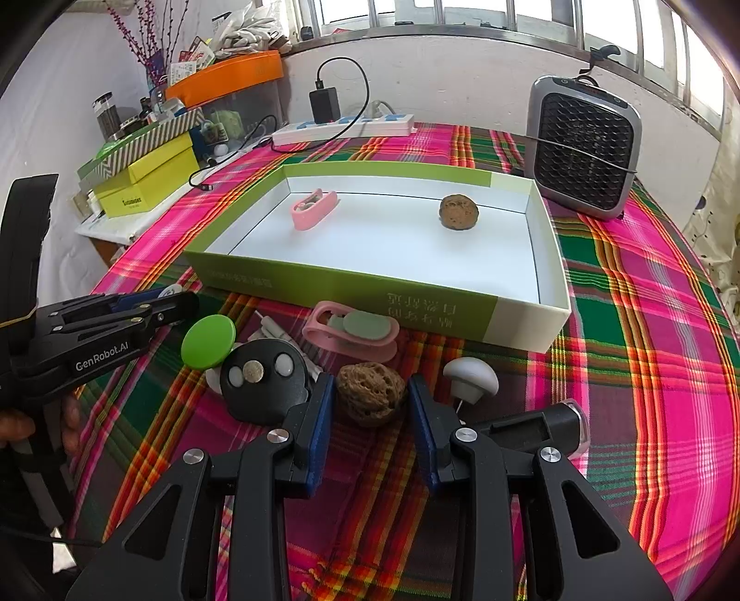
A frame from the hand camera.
The range from the camera to the surface at [273, 520] is 4.8 cm.
The estimated depth of the surface at [183, 423] from the camera is 12.7 cm.
The surface at [262, 364] has a depth from the camera of 12.3 cm.
